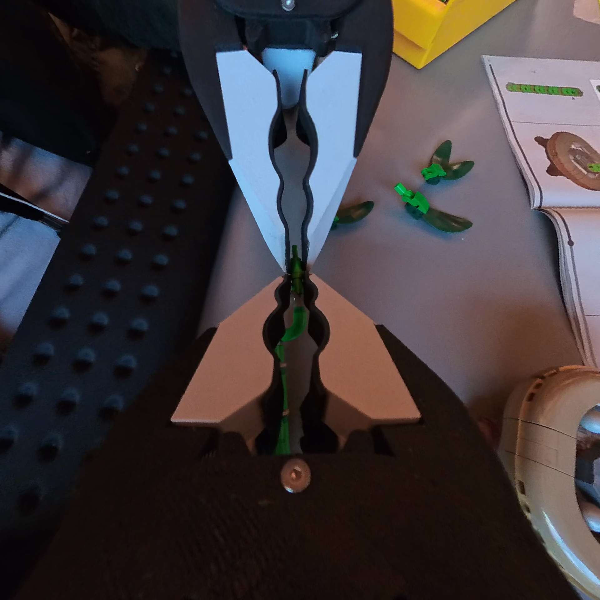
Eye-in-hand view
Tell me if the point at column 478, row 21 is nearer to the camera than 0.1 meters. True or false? false
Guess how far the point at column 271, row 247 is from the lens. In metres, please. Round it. about 0.14 meters
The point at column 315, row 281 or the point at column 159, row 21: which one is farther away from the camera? the point at column 159, row 21
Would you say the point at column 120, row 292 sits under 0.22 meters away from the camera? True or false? true
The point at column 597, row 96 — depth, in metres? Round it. about 0.26 meters
